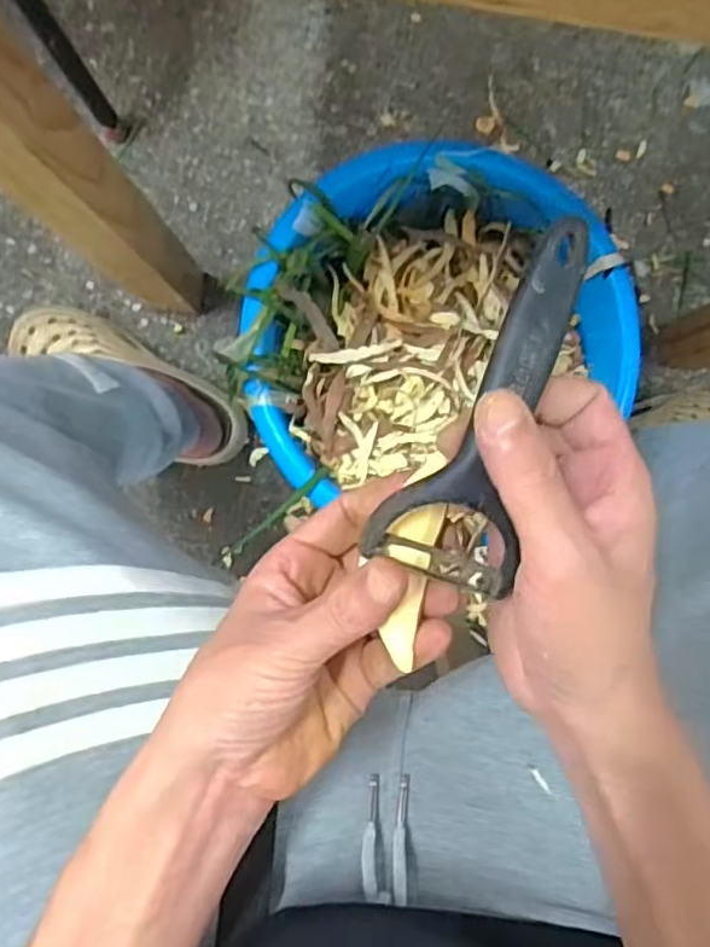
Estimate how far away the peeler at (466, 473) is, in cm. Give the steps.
Endpoints: (565, 218), (444, 580)
Physical span ≈ 14.1 cm
Span in the image = √((565 − 444)² + (580 − 218)²) = 382 px
Focal length ≈ 710 px
Distance from the camera = focal length × physical span ÷ span in the image = 710 × 14.1 ÷ 382 = 26.2 cm
